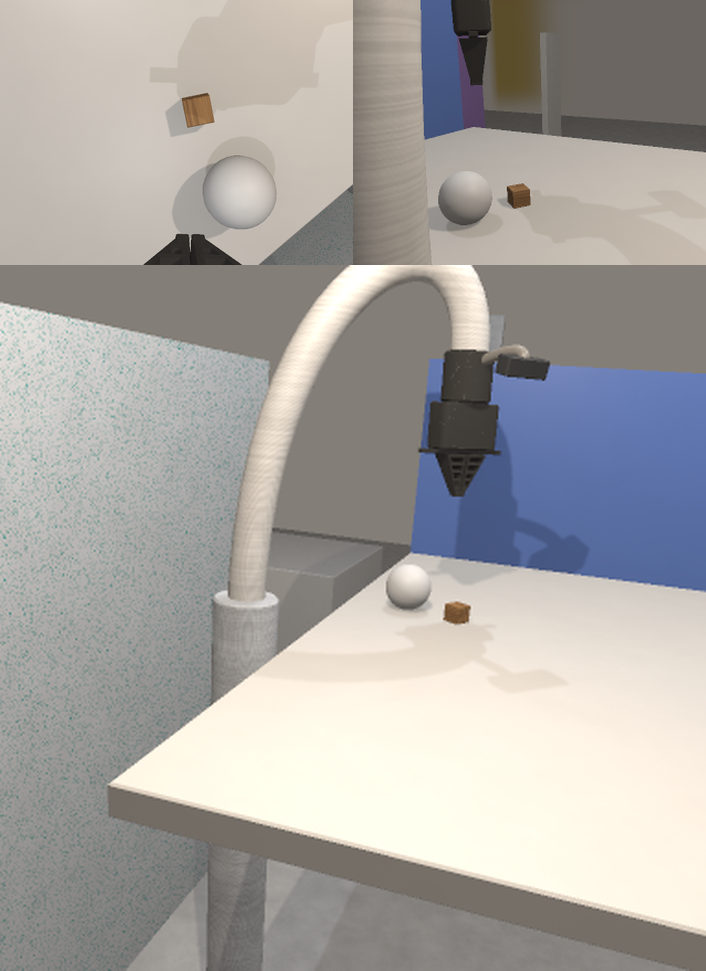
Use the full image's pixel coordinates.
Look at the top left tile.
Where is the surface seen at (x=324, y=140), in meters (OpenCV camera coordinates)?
(0.147, 0.008, 0.335)

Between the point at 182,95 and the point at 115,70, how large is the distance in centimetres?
6.9

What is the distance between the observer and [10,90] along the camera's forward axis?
1.079 ft

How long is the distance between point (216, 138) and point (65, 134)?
0.151 meters

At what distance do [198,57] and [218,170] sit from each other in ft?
0.353

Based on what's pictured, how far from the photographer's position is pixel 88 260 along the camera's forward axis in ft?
1.204

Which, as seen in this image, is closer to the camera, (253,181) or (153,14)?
(253,181)

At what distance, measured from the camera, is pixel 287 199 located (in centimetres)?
34.9

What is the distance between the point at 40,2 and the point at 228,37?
17.7 cm

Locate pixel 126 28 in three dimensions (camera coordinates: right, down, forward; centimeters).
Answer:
(-4.7, -9.8, 31.5)

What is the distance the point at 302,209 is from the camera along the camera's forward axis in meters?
0.351

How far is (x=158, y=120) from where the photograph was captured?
33.3 cm

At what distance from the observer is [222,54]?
31.8 cm

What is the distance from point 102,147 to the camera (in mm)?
340

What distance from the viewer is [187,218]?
355 millimetres
